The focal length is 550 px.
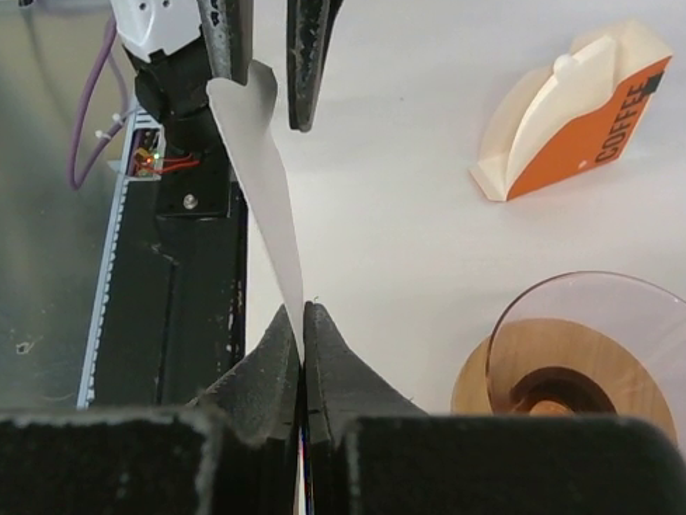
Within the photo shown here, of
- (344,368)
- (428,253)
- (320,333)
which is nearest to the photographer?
(344,368)

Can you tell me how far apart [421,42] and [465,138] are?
0.149 meters

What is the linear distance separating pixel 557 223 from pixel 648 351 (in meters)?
0.245

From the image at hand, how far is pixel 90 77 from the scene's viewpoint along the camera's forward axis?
0.613 meters

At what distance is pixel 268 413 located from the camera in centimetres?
7.7

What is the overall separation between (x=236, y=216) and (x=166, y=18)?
7.53 inches

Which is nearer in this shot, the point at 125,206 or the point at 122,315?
the point at 122,315

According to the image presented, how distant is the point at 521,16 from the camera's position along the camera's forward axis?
0.667 m

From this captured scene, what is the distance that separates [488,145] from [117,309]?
1.275 feet

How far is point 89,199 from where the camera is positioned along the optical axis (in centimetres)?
54.7

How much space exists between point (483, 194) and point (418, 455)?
537 mm

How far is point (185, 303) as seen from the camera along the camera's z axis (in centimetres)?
49.2

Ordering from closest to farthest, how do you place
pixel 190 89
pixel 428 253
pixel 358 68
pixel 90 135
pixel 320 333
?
pixel 320 333 < pixel 190 89 < pixel 428 253 < pixel 90 135 < pixel 358 68

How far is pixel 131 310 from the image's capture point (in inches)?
19.22

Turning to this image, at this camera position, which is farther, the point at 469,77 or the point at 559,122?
the point at 469,77

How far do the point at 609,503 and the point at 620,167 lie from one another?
600 millimetres

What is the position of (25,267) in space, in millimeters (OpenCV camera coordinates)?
(-307, 10, 510)

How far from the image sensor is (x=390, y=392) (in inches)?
3.41

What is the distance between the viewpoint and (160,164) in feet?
1.850

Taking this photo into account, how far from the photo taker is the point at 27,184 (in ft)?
1.824

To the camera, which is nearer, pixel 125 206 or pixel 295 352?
pixel 295 352

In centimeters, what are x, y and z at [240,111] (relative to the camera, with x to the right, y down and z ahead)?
(-2.4, -3.3, 12.4)

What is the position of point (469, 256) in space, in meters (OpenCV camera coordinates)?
(0.116, -0.001, 0.516)
